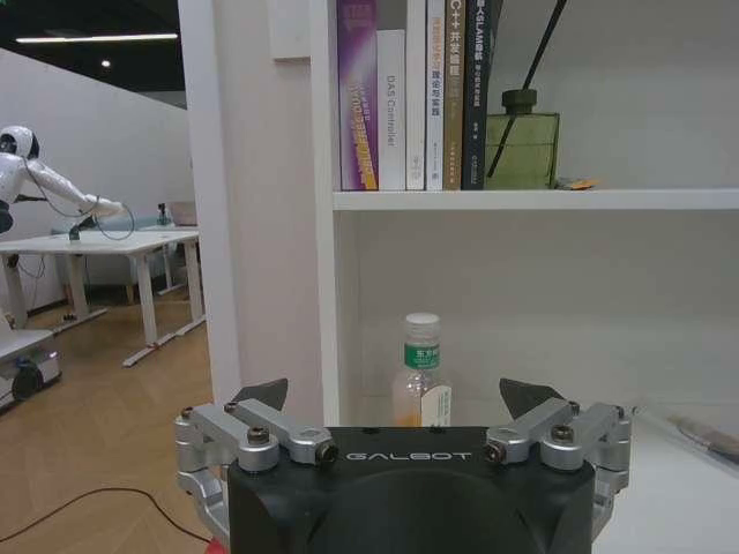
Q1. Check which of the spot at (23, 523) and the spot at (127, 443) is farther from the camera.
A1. spot at (127, 443)

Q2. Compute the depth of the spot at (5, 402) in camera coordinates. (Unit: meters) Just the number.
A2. 2.23

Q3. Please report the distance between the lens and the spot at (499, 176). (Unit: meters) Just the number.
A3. 0.56

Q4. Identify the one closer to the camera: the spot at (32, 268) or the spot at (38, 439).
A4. spot at (38, 439)

